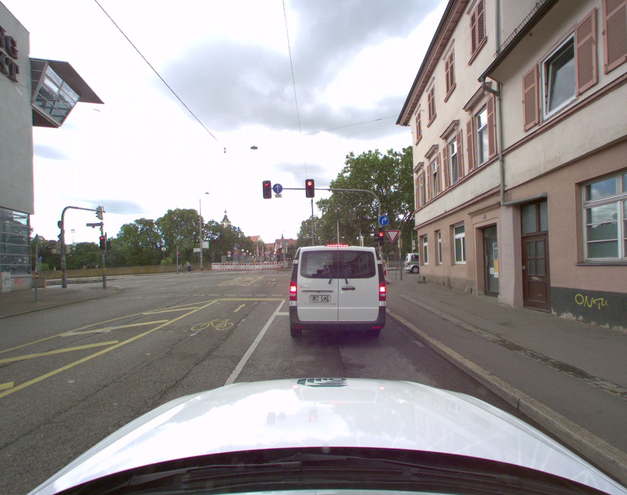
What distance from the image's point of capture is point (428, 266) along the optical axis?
17137 mm

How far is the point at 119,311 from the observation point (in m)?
9.71

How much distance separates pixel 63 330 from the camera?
7.20 metres

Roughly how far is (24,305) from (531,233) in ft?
60.9

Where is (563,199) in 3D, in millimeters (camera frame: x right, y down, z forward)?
(5911, -1106, 7139)

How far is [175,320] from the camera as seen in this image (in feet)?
25.7

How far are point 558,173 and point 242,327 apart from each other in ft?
27.6

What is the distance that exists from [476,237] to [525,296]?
3.06 meters

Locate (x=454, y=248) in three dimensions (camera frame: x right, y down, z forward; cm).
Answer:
(649, 7, 1387)

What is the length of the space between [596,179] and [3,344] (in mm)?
12693

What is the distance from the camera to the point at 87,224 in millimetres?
18258

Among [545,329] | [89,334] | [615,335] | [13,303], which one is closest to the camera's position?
[615,335]

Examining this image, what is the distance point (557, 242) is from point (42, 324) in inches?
524

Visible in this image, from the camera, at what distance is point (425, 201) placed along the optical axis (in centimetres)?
1736

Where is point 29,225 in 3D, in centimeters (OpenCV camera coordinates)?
(-1934, -139, 2091)

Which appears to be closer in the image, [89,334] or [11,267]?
[89,334]

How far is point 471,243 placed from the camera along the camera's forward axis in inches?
461

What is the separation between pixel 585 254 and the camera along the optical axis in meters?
6.74

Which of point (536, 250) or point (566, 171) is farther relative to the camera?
point (536, 250)

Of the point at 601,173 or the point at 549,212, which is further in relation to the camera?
the point at 549,212

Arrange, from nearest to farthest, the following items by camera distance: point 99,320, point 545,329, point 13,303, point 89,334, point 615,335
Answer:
point 615,335
point 545,329
point 89,334
point 99,320
point 13,303

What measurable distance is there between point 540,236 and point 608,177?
2315 mm

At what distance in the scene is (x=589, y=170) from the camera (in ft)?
21.2
